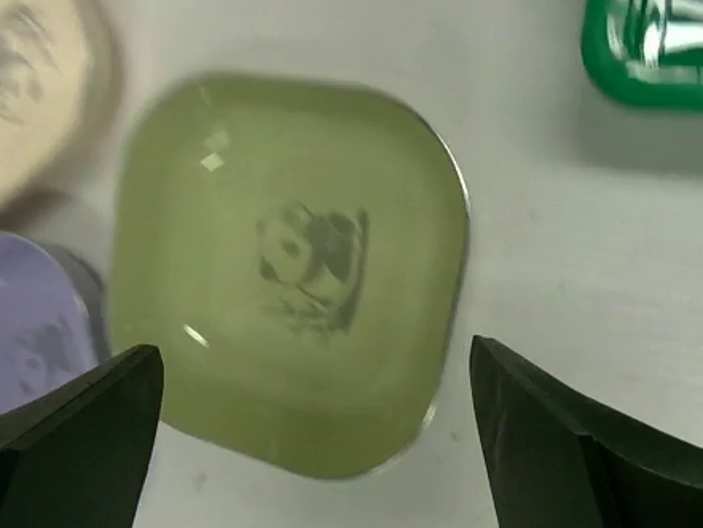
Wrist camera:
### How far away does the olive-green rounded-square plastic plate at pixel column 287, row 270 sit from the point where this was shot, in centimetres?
Roughly 26.5 cm from the viewpoint.

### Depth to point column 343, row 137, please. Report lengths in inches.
Roughly 9.6 in.

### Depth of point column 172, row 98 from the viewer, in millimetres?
Estimated at 242 mm.

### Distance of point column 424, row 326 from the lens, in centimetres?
That's 23.9 cm.

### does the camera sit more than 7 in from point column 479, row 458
Yes

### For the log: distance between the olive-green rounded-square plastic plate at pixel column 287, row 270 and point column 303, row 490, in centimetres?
Straight line: 9.7 cm.

